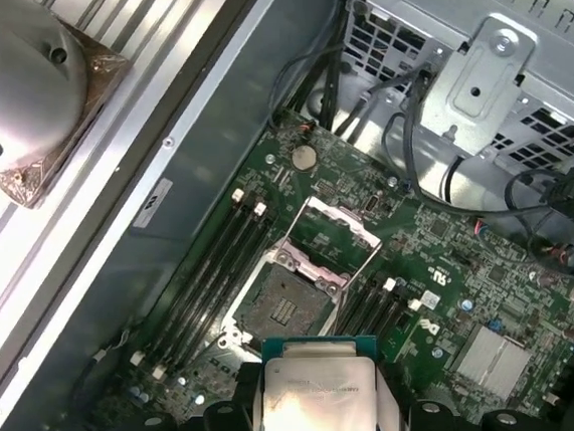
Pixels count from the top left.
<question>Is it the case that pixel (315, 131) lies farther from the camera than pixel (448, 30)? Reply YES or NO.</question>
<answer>YES.</answer>
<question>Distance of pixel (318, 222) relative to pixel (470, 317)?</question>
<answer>Approximately 14.3 cm.</answer>
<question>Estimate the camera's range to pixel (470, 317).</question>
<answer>Around 31.0 cm.</answer>
